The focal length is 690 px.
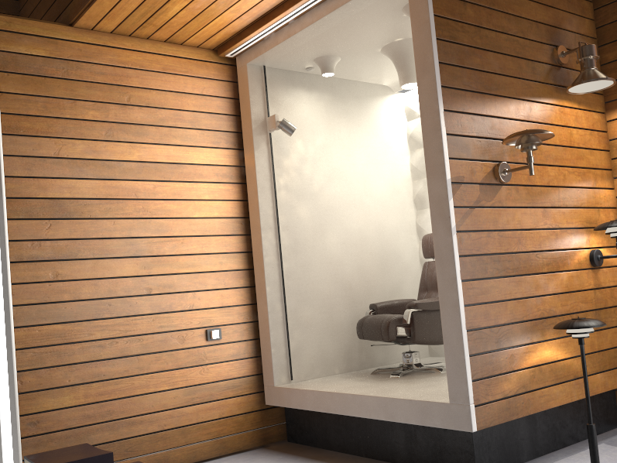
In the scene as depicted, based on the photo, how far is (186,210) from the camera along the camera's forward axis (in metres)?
5.02

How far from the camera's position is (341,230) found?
5.64 metres

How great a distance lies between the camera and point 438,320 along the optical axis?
494cm

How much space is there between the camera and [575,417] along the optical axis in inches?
174

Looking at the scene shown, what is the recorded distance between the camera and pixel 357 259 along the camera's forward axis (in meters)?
5.70

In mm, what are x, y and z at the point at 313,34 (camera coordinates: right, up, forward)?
(34, 1371, 4808)

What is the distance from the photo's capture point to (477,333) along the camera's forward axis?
12.1ft

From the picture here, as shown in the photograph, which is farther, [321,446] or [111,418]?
[321,446]

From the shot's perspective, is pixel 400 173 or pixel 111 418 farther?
pixel 400 173

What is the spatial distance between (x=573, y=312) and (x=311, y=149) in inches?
94.6

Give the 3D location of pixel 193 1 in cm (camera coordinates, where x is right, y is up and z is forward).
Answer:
(-74, 148, 446)

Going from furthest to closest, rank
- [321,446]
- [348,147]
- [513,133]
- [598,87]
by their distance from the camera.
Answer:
[348,147], [321,446], [598,87], [513,133]

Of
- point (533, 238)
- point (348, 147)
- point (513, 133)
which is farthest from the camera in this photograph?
point (348, 147)

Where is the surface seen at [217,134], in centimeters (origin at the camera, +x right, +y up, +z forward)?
(-69, 74, 527)

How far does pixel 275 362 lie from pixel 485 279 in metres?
1.92

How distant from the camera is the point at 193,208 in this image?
5.07 m

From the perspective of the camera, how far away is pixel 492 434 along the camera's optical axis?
3.92 metres

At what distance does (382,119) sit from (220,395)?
276 centimetres

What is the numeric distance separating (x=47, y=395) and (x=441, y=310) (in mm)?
2492

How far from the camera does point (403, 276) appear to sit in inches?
236

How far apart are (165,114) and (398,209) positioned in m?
2.21

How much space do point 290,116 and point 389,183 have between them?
1137 millimetres

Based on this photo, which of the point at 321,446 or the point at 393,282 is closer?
the point at 321,446
